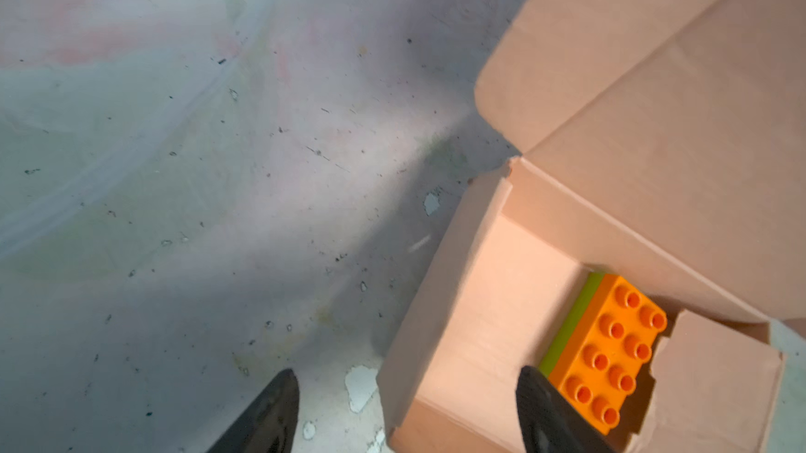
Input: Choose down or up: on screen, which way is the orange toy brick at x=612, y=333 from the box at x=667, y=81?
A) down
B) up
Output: A
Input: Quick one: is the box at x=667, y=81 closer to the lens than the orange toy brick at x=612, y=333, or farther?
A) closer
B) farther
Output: A
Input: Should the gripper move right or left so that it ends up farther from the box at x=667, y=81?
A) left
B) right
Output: A
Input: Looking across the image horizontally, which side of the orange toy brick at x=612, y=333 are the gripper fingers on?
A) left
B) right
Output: A
